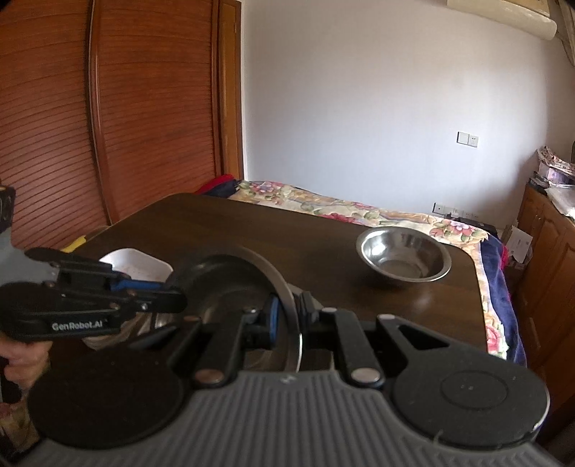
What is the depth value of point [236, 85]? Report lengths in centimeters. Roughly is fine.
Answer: Roughly 195 centimeters.
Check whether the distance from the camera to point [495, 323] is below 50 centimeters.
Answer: Nope.
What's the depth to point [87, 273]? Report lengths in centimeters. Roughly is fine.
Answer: Roughly 17 centimeters.
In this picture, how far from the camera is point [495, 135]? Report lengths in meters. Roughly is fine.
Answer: Roughly 1.35 meters.
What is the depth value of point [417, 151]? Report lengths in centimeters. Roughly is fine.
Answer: Roughly 169 centimeters.
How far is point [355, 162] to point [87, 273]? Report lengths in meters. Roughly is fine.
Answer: Roughly 1.99 meters.
